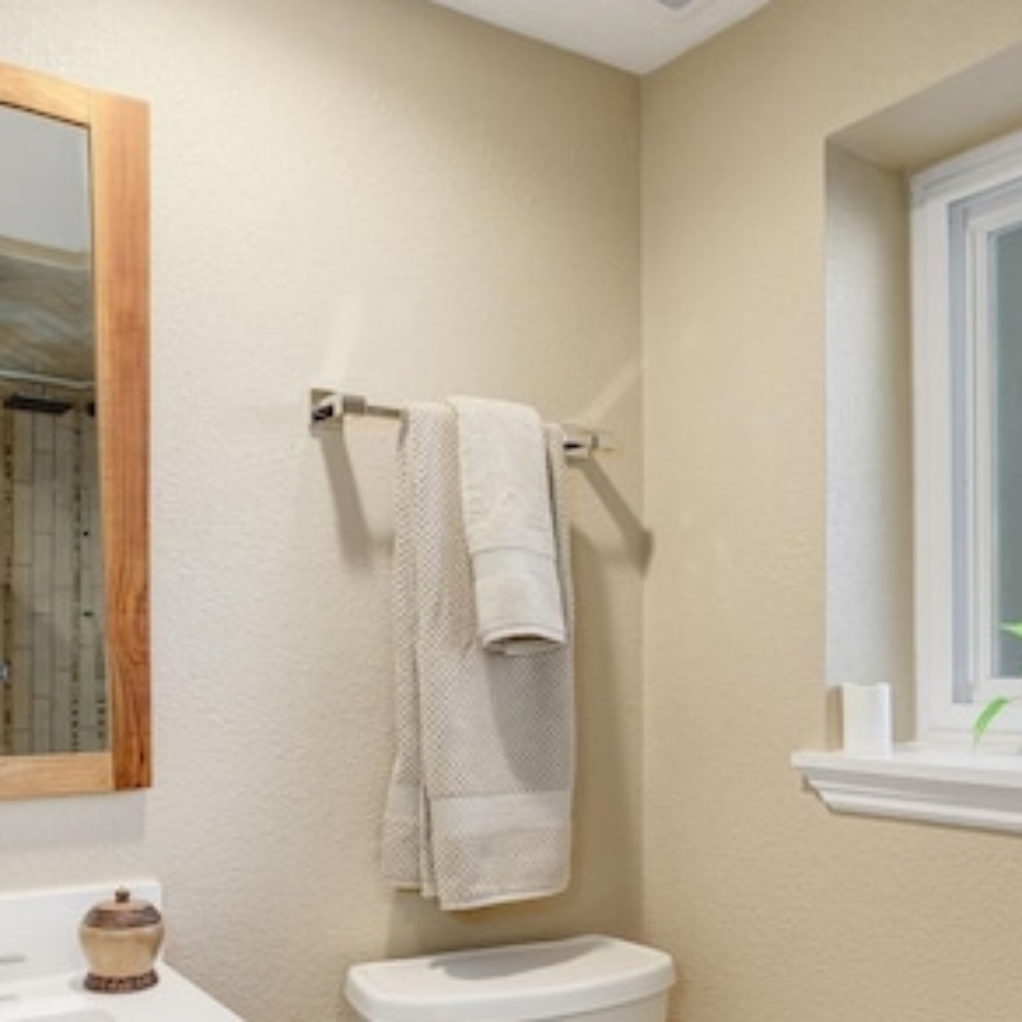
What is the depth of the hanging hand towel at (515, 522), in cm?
156.7
